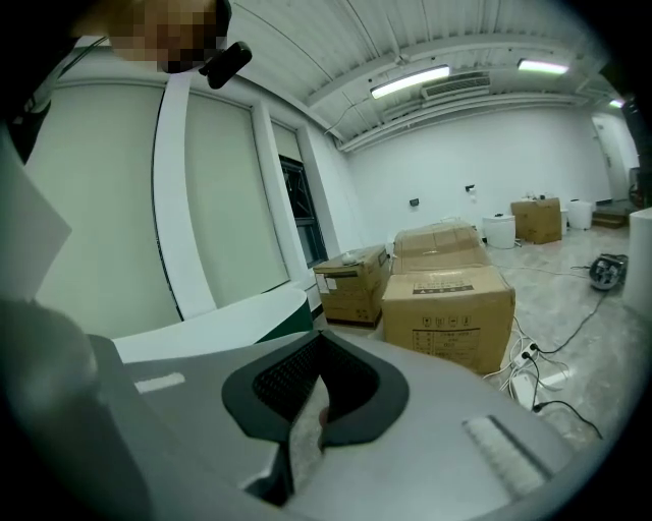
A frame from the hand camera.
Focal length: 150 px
Q: Report the depth value at the spot at pixel [396, 182]. Report lengths in m.
A: 2.64 meters
Q: Depth reading at the spot at pixel [202, 281] (m)?
A: 0.76 meters
Q: What's the camera's distance to the spot at pixel [332, 285] (m)?
A: 1.16 meters
Q: By how much does the camera's distance to the spot at pixel [440, 198] exceed its distance to the spot at pixel [247, 191] (m)?
A: 1.05 meters
Q: How far apart, point to point, are the spot at pixel [228, 223] and the spot at pixel [242, 161] (m)?
A: 0.67 meters
Q: The spot at pixel [228, 223]: less than 0.5 meters from camera? Yes or no?
A: No
Q: Work out how far the spot at pixel [242, 161] is from the camera's viewpoint. Report lengths in m.
A: 1.23 meters
Q: Please estimate how far the spot at pixel [247, 191] lies from the spot at pixel [440, 198]. Report lengths in m.
A: 3.04 meters
